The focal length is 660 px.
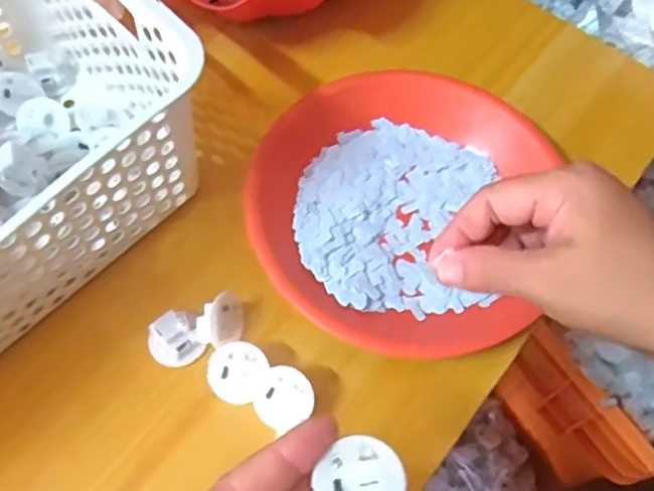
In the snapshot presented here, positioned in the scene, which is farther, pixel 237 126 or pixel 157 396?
pixel 237 126

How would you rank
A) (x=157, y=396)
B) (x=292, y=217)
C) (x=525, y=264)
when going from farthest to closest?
(x=292, y=217), (x=157, y=396), (x=525, y=264)

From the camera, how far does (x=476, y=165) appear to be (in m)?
0.44

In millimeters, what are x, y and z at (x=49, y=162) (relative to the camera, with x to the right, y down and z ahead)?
(-166, -50, 398)

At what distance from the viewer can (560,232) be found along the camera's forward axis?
29.0 centimetres

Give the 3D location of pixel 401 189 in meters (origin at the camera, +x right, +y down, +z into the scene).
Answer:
(0.049, -0.036, 0.429)

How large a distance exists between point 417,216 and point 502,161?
7.1 cm

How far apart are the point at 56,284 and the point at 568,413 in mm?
528

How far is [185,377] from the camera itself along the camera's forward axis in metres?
0.37

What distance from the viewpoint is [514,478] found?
0.78 m

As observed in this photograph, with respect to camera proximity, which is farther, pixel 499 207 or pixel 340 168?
pixel 340 168

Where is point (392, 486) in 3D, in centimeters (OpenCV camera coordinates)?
(2.3, 8.6, 23.5)

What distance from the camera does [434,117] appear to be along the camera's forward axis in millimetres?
446

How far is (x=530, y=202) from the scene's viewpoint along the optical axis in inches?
11.95

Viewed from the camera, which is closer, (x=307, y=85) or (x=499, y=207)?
(x=499, y=207)

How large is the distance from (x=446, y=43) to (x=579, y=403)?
0.37 m

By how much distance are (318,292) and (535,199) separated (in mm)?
137

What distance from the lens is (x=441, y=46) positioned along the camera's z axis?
0.51 metres

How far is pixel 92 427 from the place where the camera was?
360 millimetres

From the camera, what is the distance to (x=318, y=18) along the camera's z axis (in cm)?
49.7

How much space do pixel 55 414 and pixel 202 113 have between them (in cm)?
20.9

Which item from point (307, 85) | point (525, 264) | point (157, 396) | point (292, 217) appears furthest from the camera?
point (307, 85)

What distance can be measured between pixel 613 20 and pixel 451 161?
192mm
